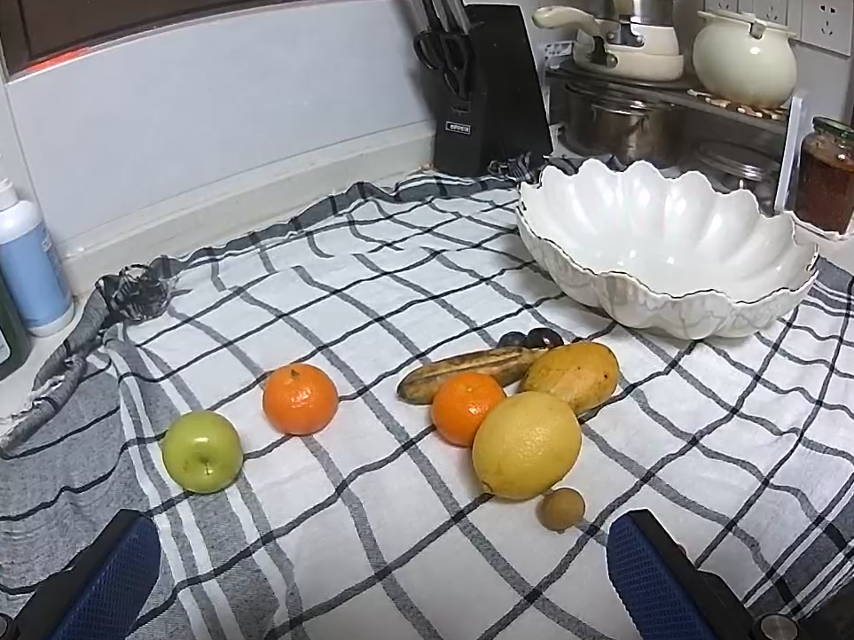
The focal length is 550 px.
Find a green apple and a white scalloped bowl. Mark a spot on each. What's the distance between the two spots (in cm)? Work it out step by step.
Green apple: pixel (199, 446), depth ≈ 29.5 cm
White scalloped bowl: pixel (682, 258), depth ≈ 48.9 cm
Difference across the image ≈ 43.4 cm
Depth difference = 48.9 − 29.5 = 19.4 cm
Total distance = √(difference across the image² + depth difference²) = √(43.4² + 19.4²) = 47.5 cm
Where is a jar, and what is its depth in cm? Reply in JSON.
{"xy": [834, 162], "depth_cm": 48.4}
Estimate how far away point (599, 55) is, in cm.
65.3
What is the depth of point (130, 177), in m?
0.527
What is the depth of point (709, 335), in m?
0.361
